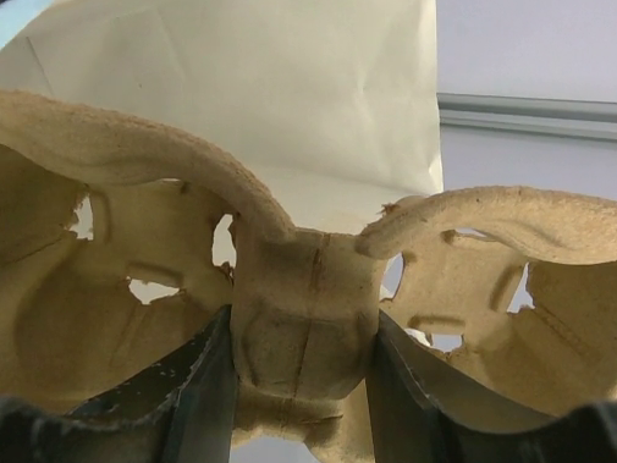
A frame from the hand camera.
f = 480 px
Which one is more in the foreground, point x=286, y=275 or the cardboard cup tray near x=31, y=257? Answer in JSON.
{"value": "point x=286, y=275"}

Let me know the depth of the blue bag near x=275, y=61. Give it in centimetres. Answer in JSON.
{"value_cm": 28.3}

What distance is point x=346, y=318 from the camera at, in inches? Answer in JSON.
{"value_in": 4.6}

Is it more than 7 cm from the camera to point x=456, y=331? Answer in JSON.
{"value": true}

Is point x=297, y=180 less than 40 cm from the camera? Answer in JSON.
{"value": true}

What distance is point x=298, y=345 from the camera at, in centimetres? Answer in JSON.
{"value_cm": 12.0}

